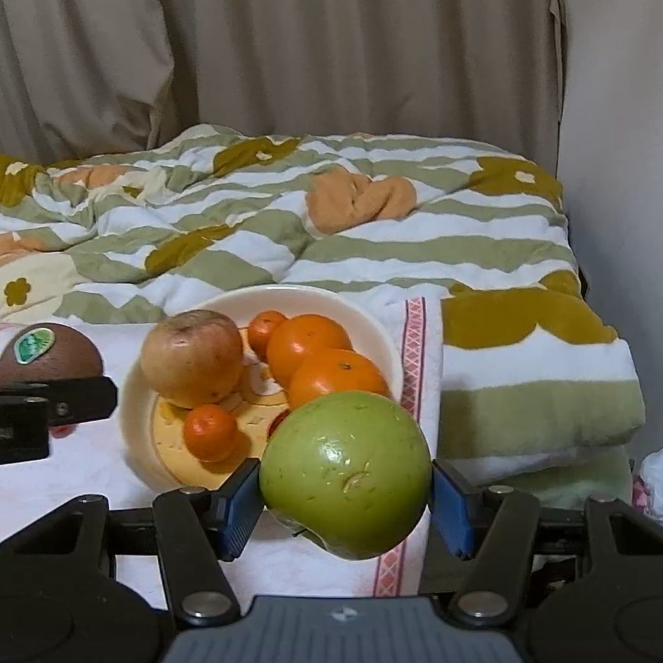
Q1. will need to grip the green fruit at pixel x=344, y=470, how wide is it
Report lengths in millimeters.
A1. 46 mm

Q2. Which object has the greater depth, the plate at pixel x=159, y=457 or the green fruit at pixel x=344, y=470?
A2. the plate

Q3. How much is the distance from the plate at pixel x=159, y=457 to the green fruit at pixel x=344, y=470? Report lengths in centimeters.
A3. 22.3 cm

